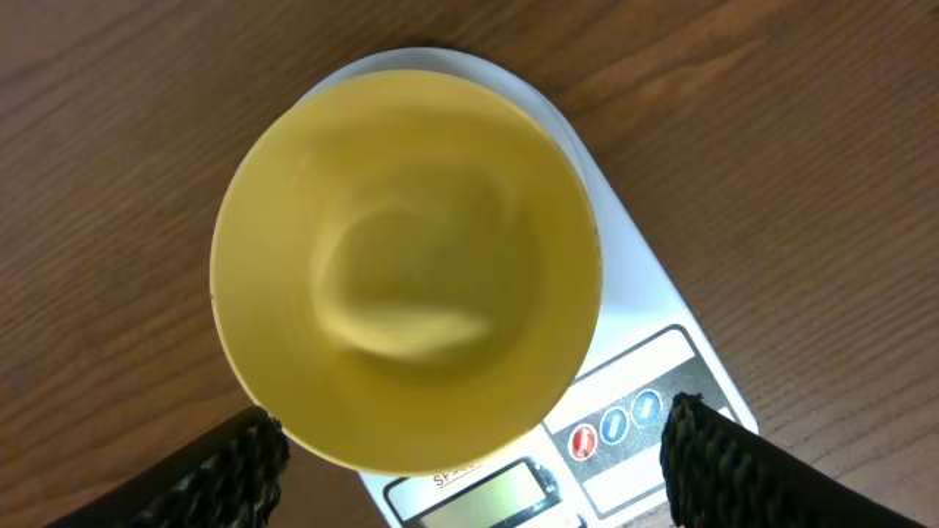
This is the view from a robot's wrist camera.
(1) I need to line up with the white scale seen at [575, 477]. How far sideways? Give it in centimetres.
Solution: 4.2 centimetres to the right.
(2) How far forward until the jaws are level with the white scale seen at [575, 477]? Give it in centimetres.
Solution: 6.4 centimetres.
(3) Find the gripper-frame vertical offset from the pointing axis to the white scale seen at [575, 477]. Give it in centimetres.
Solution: 9.0 centimetres down.
